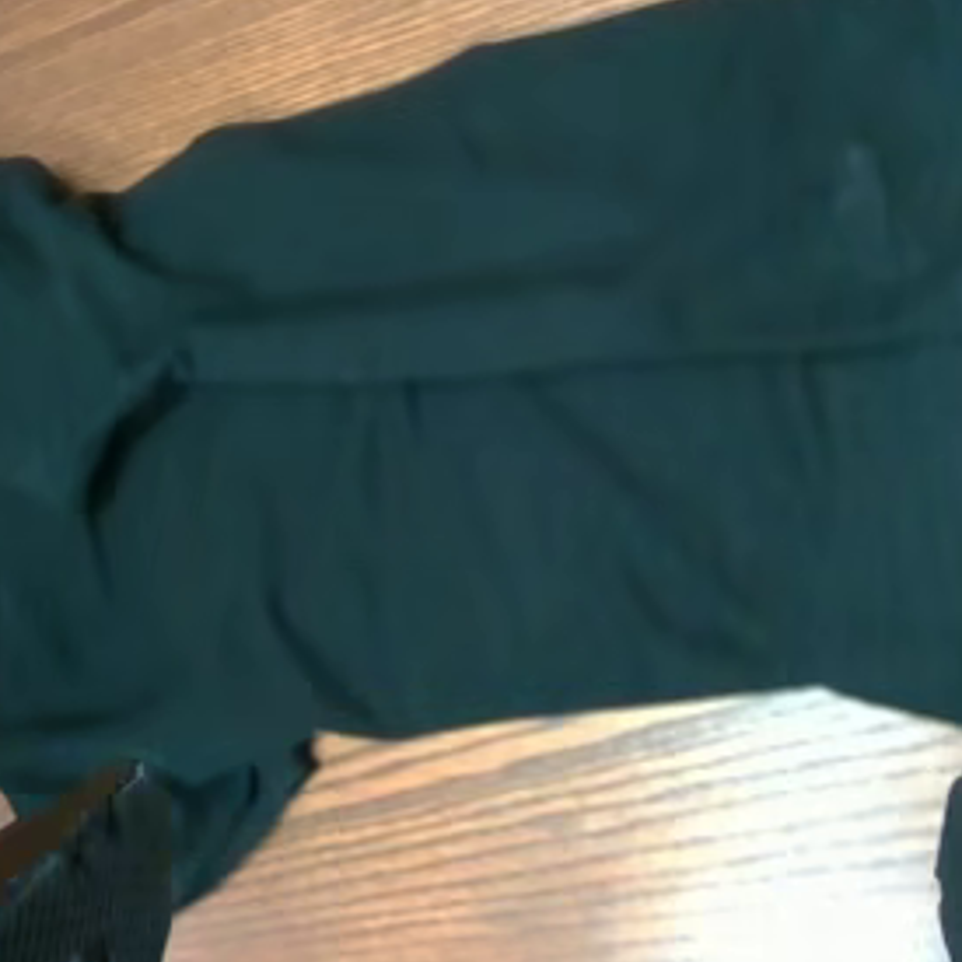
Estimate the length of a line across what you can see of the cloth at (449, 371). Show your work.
Actual span ≈ 28.2 cm
Endpoints: (393, 88), (518, 716)
Apparent span = sqrt((518 - 393)^2 + (716 - 88)^2) = 640 px
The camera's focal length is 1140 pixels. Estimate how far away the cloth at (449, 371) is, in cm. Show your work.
Depth = focal length * actual span / apparent span = 1140 * 28.2 / 640 = 50.2 cm
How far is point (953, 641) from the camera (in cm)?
40.9
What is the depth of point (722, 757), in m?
0.442
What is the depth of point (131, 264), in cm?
52.9
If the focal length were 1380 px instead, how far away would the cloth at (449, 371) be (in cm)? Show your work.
Depth = focal length * actual span / apparent span = 1380 * 28.2 / 640 = 60.8 cm
